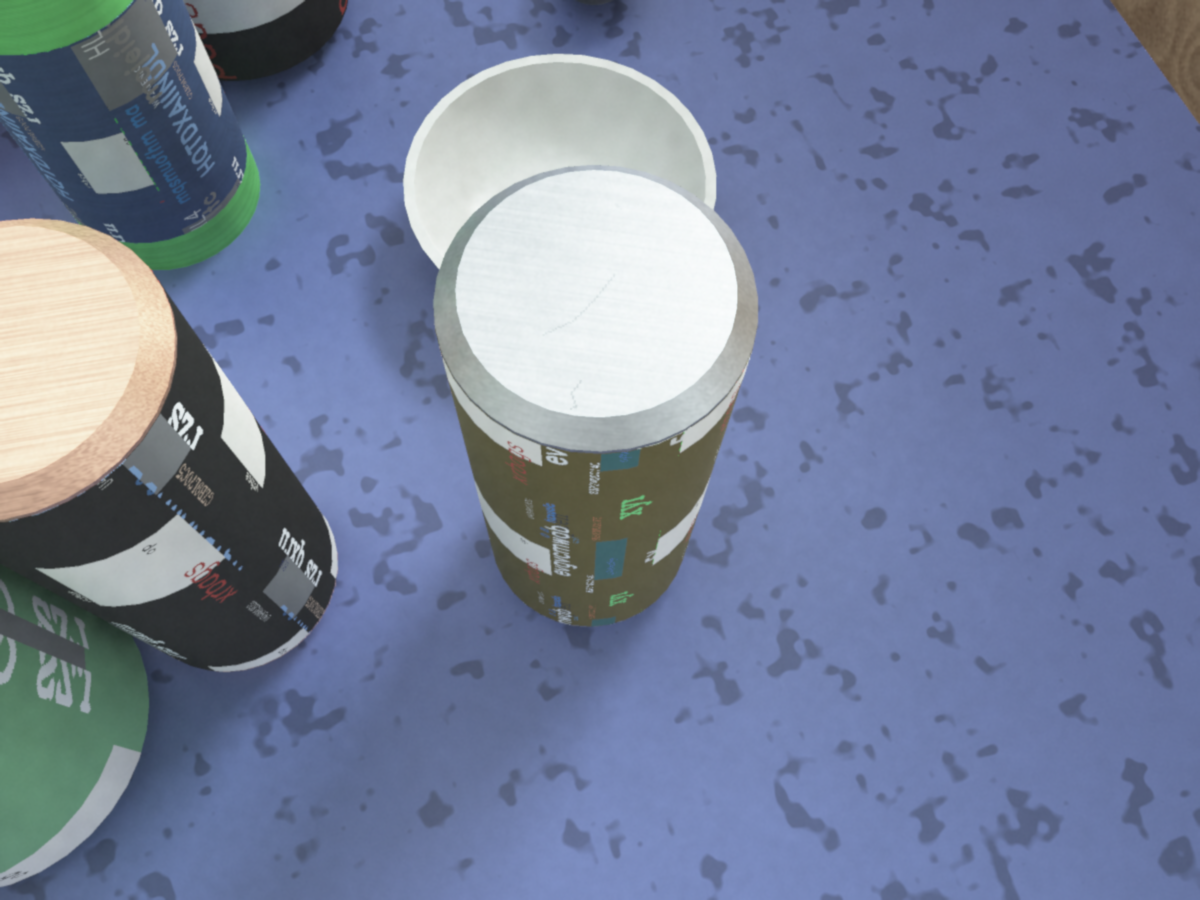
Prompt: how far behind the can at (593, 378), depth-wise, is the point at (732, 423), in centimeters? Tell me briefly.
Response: 14.4 cm more distance.

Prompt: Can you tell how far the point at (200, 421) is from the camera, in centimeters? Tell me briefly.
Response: About 18.4 cm.

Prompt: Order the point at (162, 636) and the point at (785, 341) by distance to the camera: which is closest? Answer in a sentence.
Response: The point at (162, 636) is the nearer one.

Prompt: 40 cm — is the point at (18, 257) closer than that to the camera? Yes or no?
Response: yes

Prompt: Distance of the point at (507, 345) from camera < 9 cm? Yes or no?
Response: no

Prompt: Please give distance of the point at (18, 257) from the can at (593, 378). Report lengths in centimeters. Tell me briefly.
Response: Estimated: 9.4 cm.

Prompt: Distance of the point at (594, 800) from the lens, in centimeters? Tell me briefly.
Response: Roughly 27.2 cm from the viewpoint.

